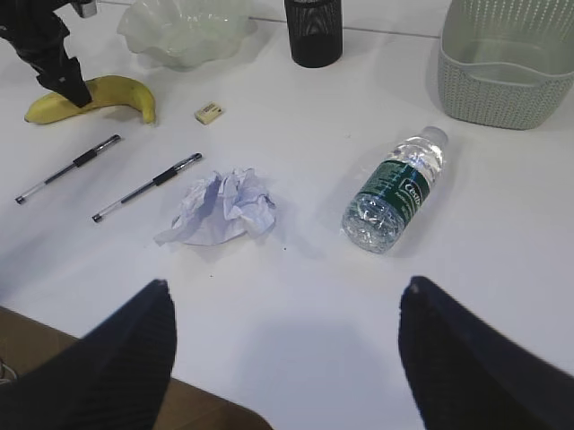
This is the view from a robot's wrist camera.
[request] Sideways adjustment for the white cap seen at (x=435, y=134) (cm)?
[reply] right: 17.3 centimetres
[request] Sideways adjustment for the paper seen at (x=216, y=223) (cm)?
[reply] left: 7.2 centimetres
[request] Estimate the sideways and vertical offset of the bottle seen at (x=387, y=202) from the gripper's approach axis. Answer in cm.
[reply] right: 10.5 centimetres; down: 10.6 centimetres
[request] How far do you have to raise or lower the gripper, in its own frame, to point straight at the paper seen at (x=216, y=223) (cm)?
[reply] down: 16.1 centimetres
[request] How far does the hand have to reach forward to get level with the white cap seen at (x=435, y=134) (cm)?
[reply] 36.7 centimetres
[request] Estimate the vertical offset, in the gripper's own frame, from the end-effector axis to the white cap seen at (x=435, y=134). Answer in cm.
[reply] down: 6.4 centimetres
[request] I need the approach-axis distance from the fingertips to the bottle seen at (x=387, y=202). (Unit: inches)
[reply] 11.1 inches
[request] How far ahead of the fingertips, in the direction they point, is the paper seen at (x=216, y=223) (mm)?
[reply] 348 millimetres
